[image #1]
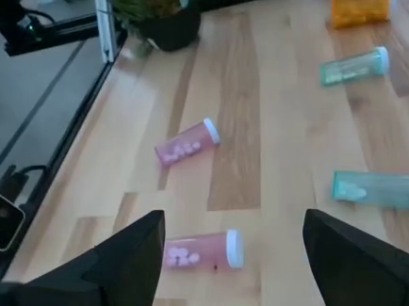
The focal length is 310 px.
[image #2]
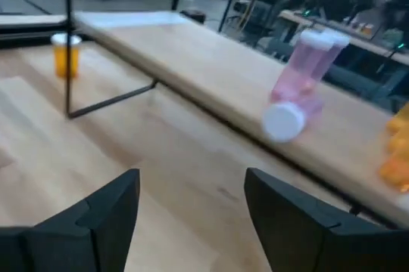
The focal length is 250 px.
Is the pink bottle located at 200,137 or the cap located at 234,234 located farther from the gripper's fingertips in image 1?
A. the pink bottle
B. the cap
A.
